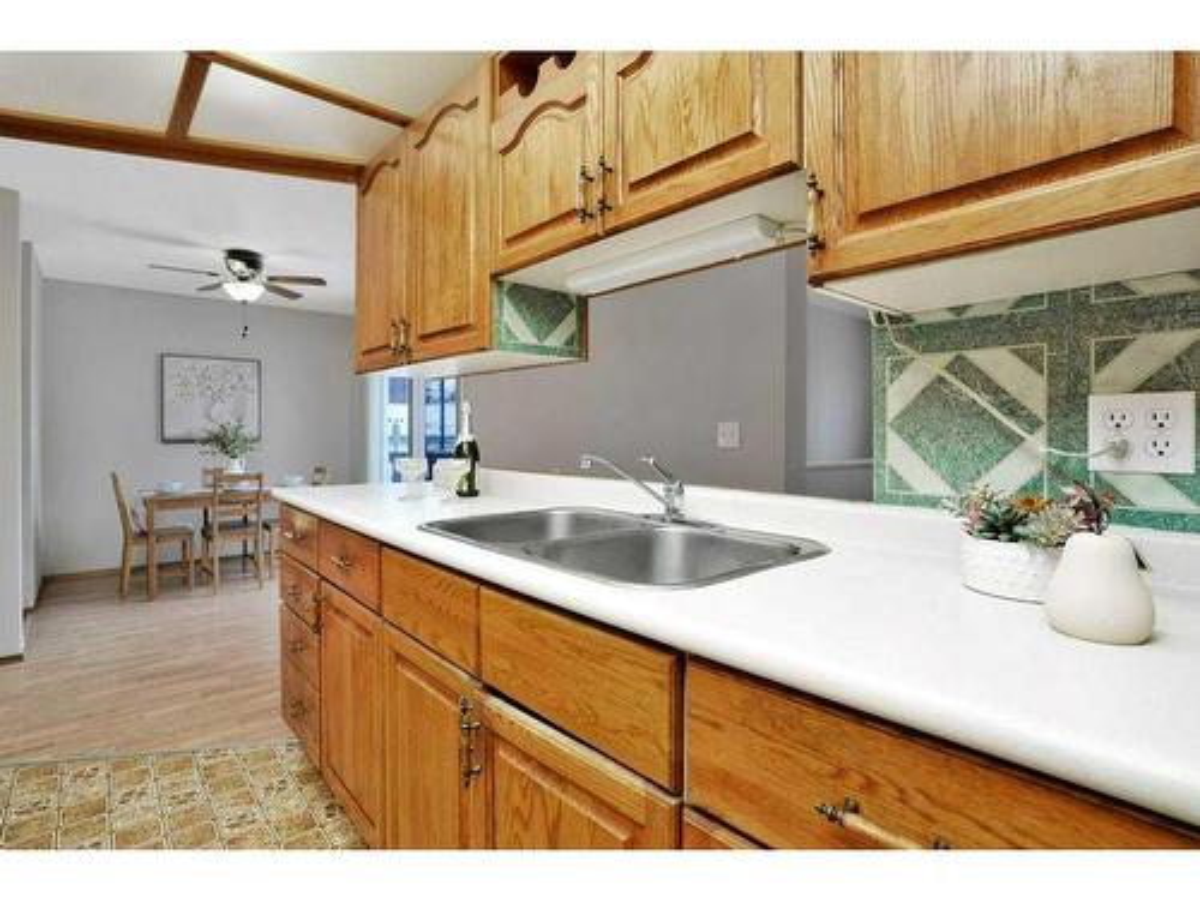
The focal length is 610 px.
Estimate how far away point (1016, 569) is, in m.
0.809
